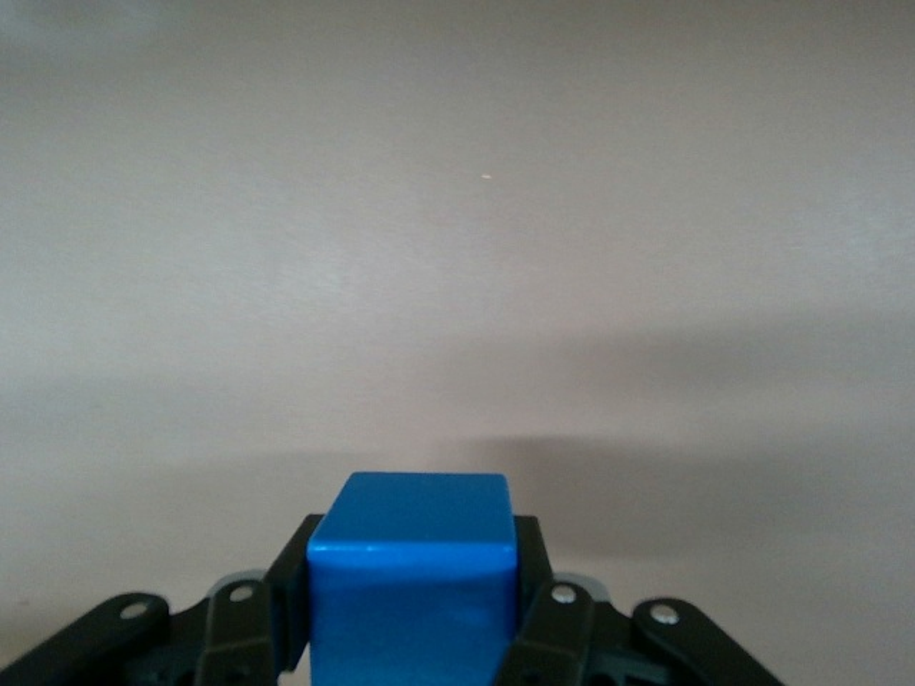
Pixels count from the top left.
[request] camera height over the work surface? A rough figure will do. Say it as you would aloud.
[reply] Twenty-six centimetres
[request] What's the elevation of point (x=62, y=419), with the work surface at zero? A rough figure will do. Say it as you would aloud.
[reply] Zero centimetres
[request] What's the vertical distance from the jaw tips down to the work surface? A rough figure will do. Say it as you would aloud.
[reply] Ten centimetres
